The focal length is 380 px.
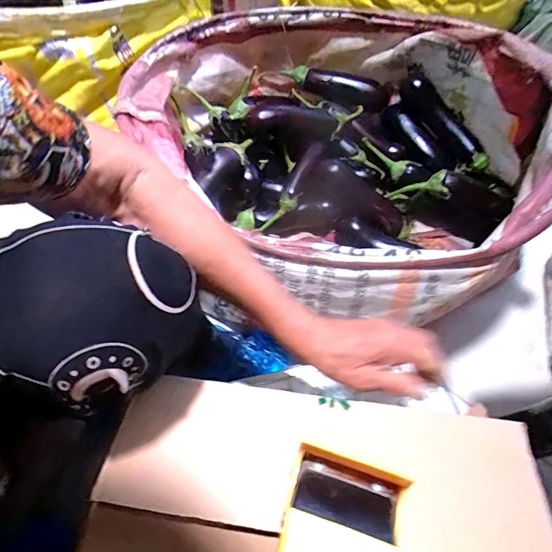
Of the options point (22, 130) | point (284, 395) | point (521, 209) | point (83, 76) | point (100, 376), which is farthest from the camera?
point (83, 76)

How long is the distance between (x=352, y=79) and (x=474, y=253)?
500 millimetres

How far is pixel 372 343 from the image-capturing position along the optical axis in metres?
0.34

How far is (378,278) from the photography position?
0.44 m

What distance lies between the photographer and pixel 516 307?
0.66 meters

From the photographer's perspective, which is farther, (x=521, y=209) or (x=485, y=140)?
(x=485, y=140)

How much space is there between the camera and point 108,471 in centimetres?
25.2

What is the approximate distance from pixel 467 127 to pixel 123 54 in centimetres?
62.2

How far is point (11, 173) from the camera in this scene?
23.7 cm

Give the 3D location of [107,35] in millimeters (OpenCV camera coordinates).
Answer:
(-275, -393, 627)

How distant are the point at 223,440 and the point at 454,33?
701 millimetres

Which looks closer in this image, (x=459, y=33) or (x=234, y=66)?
(x=459, y=33)

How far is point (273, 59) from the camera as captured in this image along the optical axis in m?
0.79

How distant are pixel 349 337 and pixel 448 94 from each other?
0.56 m

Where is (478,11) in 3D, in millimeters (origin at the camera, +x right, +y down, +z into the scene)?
(374, -489, 710)

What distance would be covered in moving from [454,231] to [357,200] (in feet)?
0.61

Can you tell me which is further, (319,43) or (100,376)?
(319,43)

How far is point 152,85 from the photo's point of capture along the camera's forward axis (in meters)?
0.60

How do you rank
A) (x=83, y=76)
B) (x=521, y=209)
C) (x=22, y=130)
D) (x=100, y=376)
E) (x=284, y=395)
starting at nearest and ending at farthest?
(x=100, y=376), (x=22, y=130), (x=284, y=395), (x=521, y=209), (x=83, y=76)

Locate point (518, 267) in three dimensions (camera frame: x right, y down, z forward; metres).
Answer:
(0.416, -0.014, 0.659)

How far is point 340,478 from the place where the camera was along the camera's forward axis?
8.74 inches

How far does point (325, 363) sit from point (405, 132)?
587mm

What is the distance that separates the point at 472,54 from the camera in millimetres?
630
